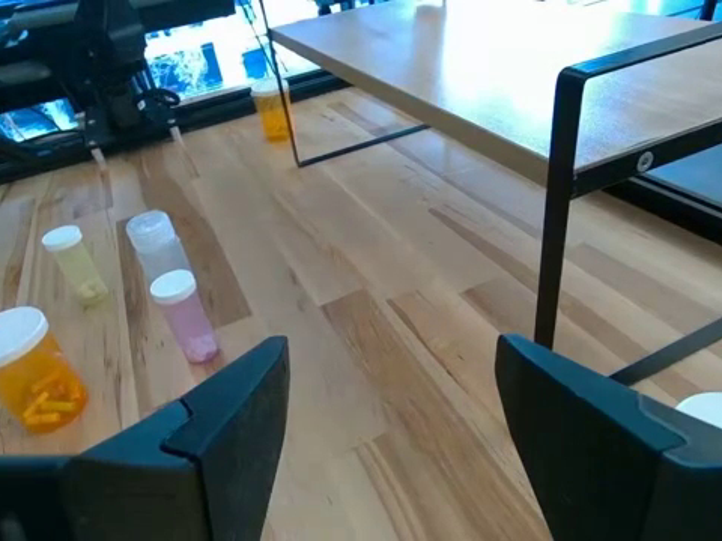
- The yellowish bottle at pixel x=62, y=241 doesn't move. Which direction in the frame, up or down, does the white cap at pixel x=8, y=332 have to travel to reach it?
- up
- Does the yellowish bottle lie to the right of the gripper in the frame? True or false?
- false
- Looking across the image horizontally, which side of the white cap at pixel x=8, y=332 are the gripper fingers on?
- right
